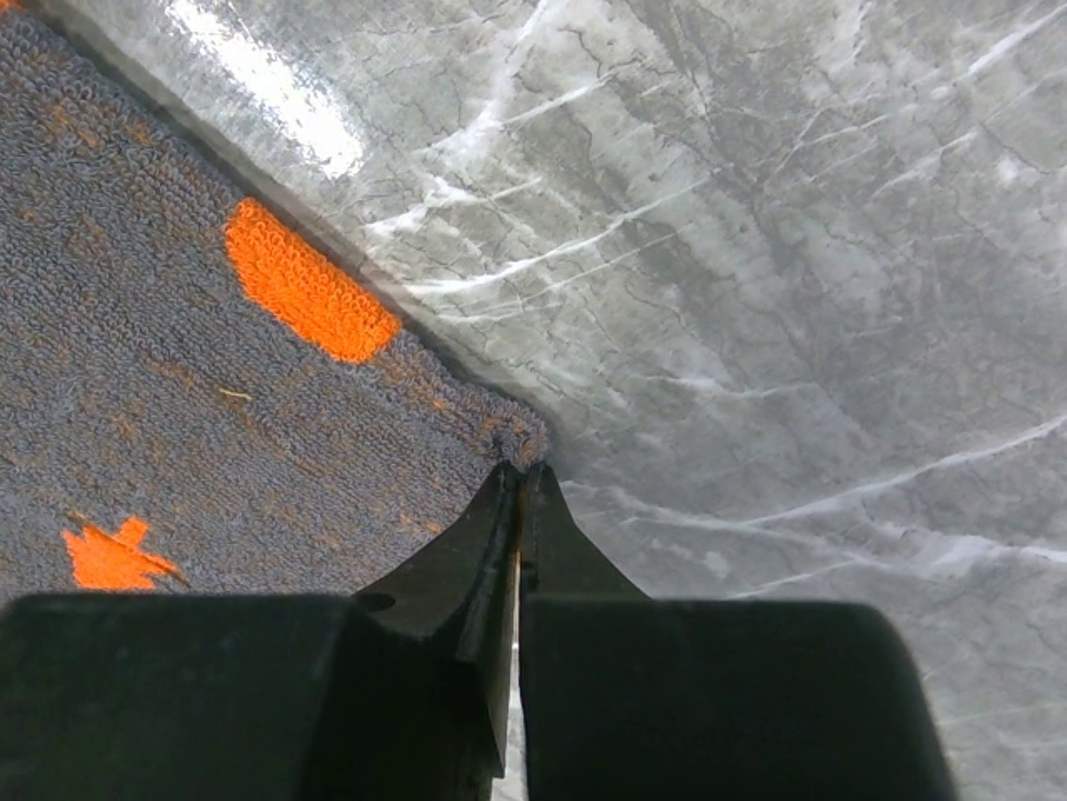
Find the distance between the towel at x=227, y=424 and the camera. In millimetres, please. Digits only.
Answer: 145
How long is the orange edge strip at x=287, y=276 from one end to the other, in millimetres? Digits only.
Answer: 37
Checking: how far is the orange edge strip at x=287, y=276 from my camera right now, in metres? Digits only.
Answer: 0.129
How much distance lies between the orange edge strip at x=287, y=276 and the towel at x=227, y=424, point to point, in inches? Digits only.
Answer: 1.5
